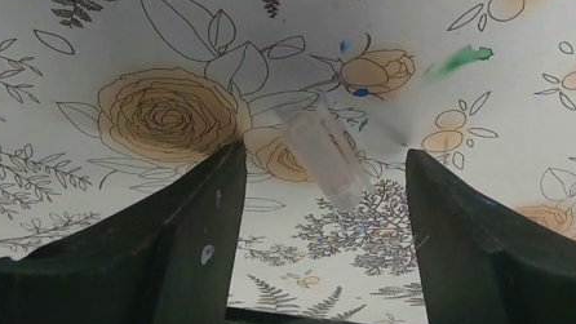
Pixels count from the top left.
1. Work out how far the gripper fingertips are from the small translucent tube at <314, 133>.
Approximately 0.011 metres.
